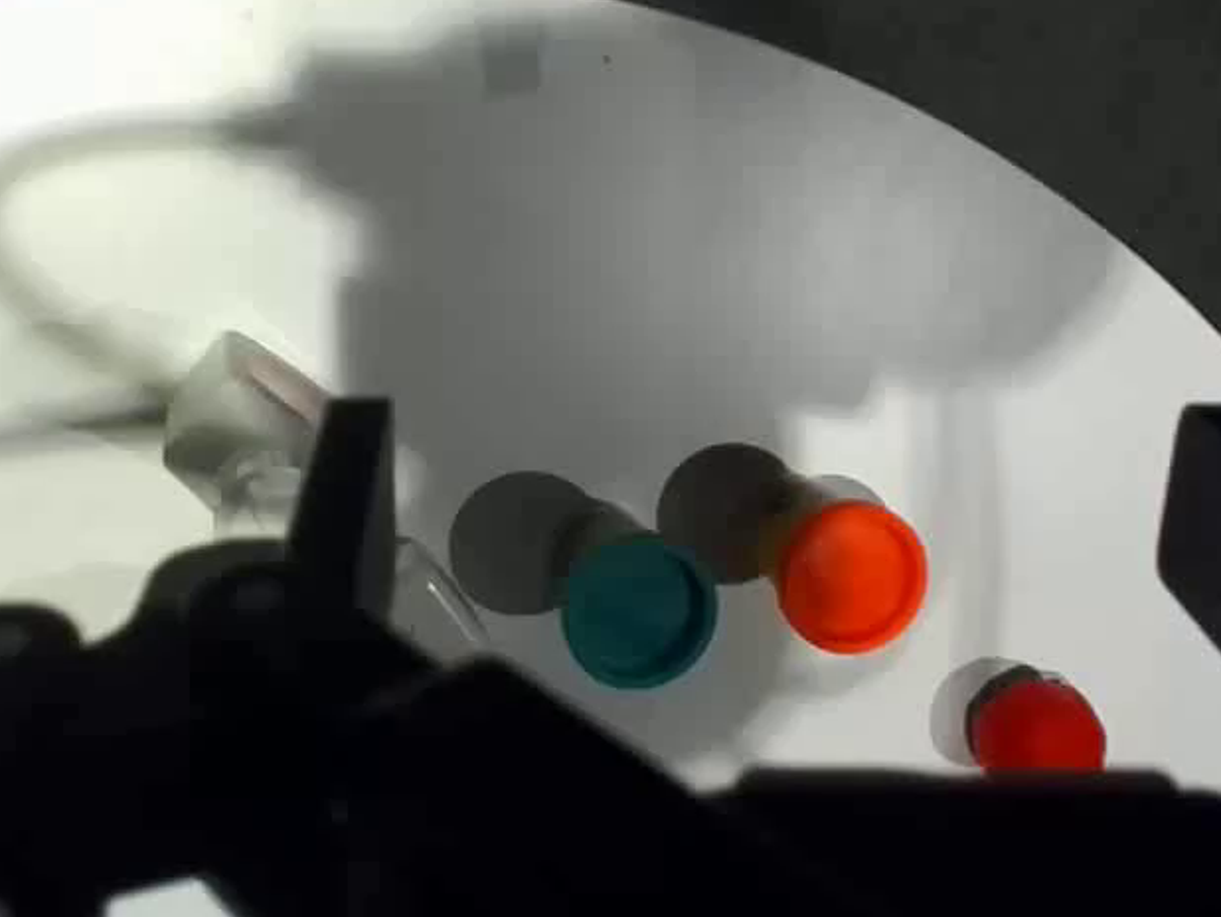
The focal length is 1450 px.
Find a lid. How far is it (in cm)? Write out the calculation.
Position in the image: (852, 564)
Edge pixels: (818, 644), (886, 508)
Size in the image = √((886 - 818)² + (644 - 508)²) = 152 px
Physical size ≈ 4.9 cm
Distance = focal length · physical size / size in the image = 1450 · 4.9 / 152 = 46.7 cm
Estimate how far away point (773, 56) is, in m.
0.488
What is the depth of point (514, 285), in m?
0.489
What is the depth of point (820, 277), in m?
0.508
